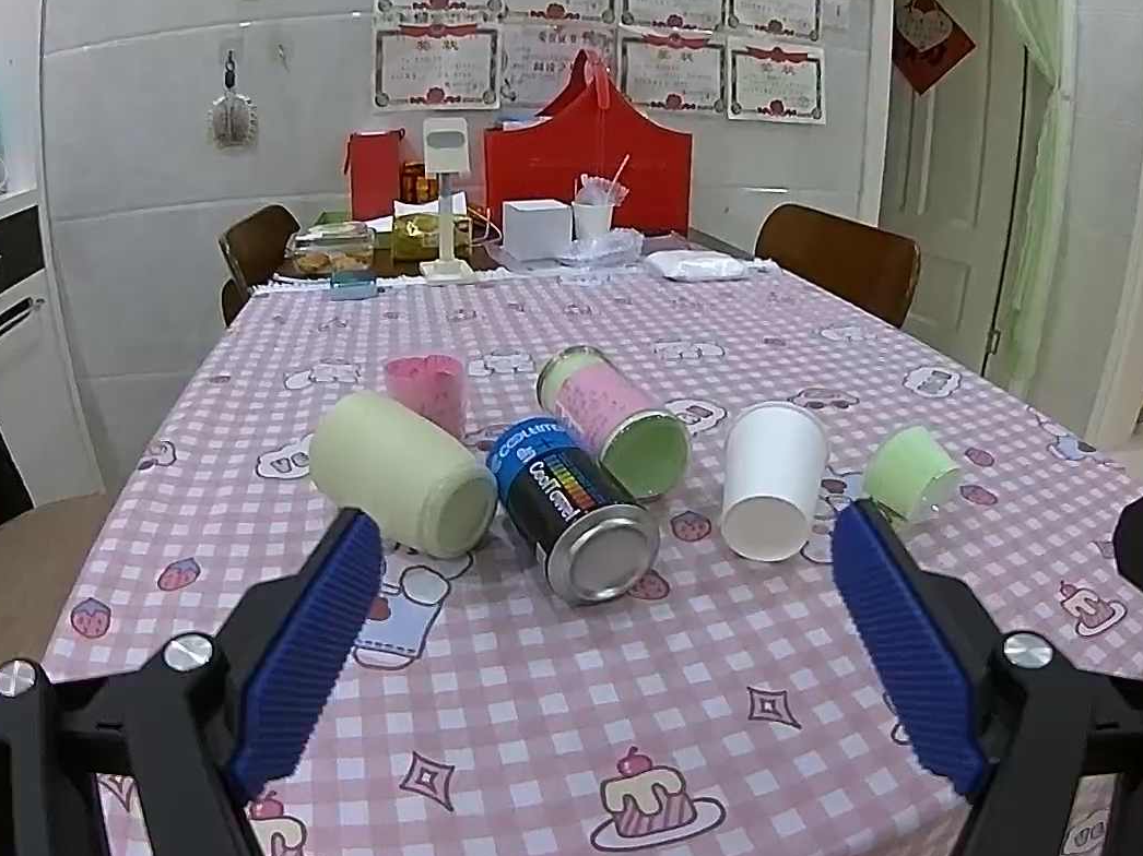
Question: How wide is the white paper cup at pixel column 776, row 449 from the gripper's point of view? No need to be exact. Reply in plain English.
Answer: About 58 mm.

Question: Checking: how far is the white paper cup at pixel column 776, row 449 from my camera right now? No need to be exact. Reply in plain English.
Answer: I'd say 401 mm.

